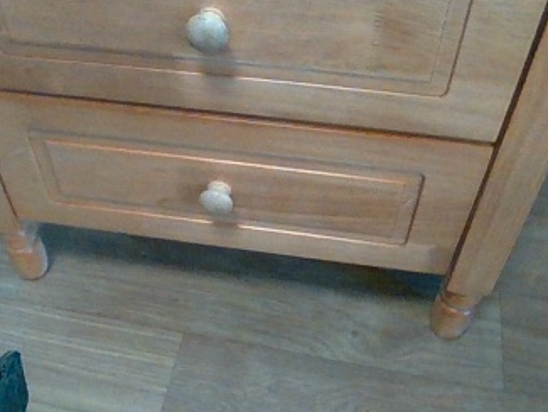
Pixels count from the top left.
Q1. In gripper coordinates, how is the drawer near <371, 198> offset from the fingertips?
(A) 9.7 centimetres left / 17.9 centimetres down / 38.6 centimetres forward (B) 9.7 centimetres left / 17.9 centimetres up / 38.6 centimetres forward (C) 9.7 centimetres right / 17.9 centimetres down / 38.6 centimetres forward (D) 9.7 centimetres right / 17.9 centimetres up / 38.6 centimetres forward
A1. C

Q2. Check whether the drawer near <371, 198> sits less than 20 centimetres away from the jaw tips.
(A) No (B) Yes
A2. A

